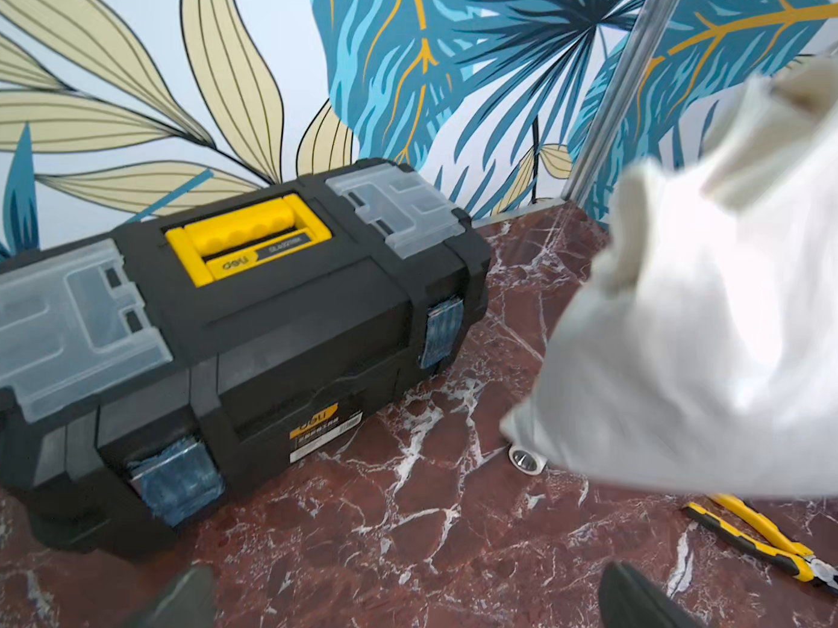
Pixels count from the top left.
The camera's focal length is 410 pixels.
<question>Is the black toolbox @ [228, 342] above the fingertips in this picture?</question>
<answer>Yes</answer>
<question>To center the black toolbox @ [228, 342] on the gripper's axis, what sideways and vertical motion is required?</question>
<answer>4.8 in left and 1.3 in down</answer>
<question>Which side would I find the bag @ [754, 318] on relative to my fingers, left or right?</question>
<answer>Right</answer>
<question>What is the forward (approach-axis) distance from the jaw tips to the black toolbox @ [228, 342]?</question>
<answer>7.5 in</answer>
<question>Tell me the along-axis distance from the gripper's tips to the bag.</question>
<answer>1.8 in</answer>
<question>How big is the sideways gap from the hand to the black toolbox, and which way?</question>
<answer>4.8 in left</answer>
